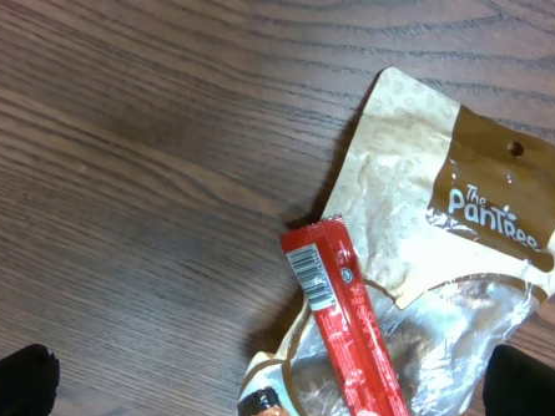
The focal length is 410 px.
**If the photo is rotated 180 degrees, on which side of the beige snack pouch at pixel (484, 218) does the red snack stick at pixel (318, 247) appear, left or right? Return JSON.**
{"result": "right"}

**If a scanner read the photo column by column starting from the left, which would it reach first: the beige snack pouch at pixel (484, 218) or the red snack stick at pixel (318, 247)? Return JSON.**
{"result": "the red snack stick"}

